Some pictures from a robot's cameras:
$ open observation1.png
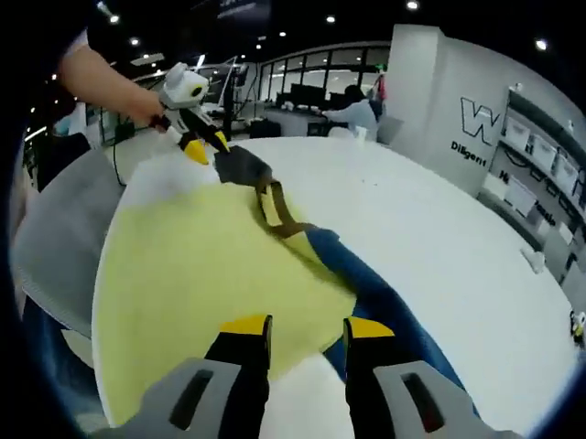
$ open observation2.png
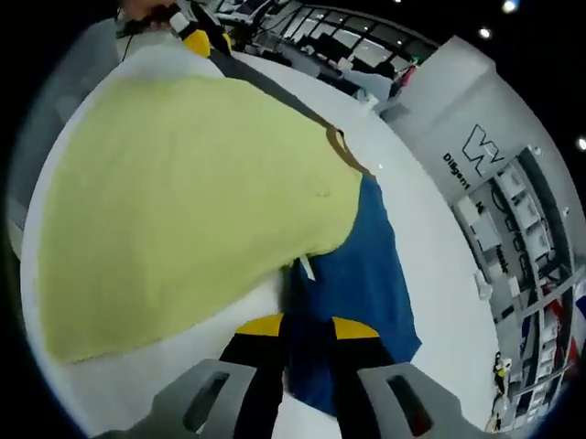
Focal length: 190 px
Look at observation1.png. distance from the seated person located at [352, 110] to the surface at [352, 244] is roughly 2095 mm
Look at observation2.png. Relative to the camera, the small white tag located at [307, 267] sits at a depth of 157 mm.
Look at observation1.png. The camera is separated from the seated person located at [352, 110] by 1814 mm.
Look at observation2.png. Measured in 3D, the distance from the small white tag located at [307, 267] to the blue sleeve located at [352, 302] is 53 mm.
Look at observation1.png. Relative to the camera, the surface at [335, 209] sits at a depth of 349 mm.
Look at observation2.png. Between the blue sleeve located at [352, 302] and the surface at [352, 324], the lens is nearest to the surface at [352, 324].
